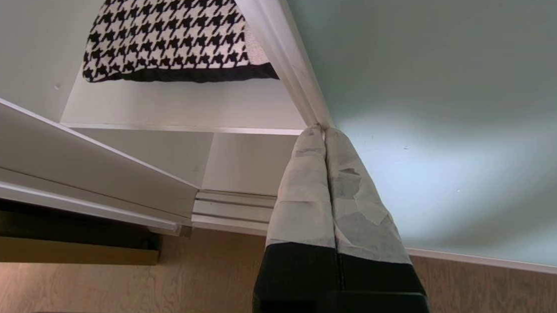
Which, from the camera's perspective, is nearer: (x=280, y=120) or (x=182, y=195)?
(x=280, y=120)

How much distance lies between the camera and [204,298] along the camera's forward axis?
0.936 m

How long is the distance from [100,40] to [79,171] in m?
0.292

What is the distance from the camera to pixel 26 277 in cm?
115.8

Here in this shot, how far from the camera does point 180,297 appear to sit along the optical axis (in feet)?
3.142

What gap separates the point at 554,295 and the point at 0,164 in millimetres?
1111

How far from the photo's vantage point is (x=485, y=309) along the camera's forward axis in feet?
2.406

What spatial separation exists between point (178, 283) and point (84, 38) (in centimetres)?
71.2

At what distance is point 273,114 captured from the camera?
428 millimetres

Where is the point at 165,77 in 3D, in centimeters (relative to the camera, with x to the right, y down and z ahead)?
(-15.4, -10.9, 44.8)

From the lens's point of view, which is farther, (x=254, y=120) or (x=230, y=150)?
(x=230, y=150)

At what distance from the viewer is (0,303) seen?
3.804 feet

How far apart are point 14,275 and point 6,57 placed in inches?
41.53

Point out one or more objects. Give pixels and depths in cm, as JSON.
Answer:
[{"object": "cushion", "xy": [170, 28], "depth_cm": 39.6}]

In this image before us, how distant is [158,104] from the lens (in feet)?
1.618

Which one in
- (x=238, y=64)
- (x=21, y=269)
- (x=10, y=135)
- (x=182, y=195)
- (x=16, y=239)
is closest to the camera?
(x=238, y=64)

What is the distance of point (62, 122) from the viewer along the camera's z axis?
549mm

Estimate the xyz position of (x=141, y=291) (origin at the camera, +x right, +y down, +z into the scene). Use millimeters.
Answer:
(-419, 415, 1004)
